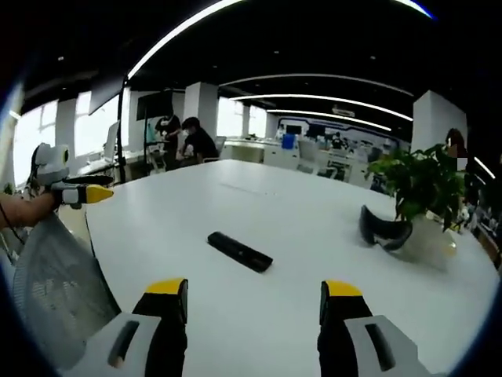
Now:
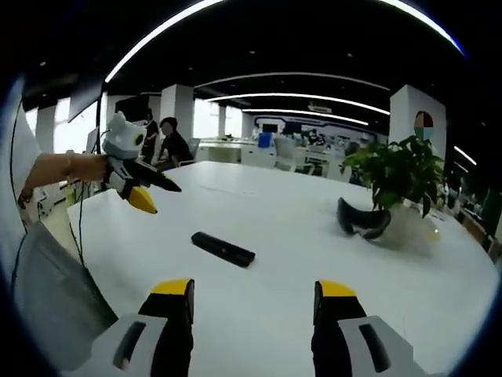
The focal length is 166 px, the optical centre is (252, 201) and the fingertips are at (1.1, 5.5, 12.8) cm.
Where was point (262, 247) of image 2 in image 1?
[280, 251]
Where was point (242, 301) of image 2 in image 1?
[255, 308]
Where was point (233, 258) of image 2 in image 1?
[249, 262]
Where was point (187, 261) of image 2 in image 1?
[201, 262]
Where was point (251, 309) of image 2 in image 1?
[263, 316]
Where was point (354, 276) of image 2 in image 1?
[372, 287]
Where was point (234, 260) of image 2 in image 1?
[251, 264]
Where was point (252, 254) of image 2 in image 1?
[269, 259]
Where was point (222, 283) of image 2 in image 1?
[235, 287]
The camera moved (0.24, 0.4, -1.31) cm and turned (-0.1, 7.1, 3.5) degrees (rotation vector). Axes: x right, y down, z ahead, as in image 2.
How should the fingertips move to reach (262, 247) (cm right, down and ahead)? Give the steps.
Same point in image 1: (280, 251)
Lens distortion: small
Corrected for the turn = (280, 251) rotated by (0.1, -7.1, -3.5) degrees = (262, 249)
Parallax in y = 249 - 247 = 2 px, too small to triangulate
Depth ≈ 36.1 cm
Right of the camera ≈ 2.3 cm
Down from the camera ≈ 10.1 cm
Offset = (right, down, depth) - fingertips = (2.3, 10.1, 36.1) - (1.1, 5.5, 12.8) = (1.2, 4.6, 23.3) cm
Would closing now pinch that exact spot? no
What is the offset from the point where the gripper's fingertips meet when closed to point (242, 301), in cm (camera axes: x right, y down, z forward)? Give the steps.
Same point in image 1: (255, 308)
Lens distortion: too large to triangulate
Depth ≈ 22.5 cm
Right of the camera ≈ -1.5 cm
Down from the camera ≈ 15.6 cm
Offset = (right, down, depth) - fingertips = (-1.5, 15.6, 22.5) - (1.1, 5.5, 12.8) = (-2.6, 10.1, 9.7) cm
Would closing now pinch that exact spot? no
